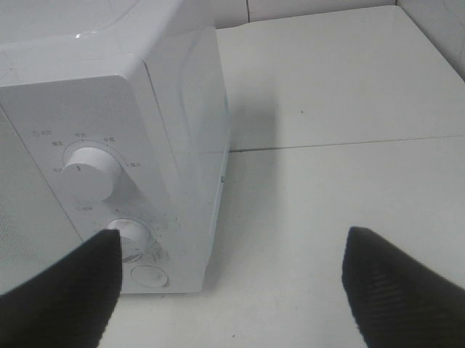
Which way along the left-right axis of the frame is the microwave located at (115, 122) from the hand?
left
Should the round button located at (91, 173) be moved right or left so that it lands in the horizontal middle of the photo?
right
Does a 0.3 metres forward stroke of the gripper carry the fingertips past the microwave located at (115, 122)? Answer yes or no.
yes
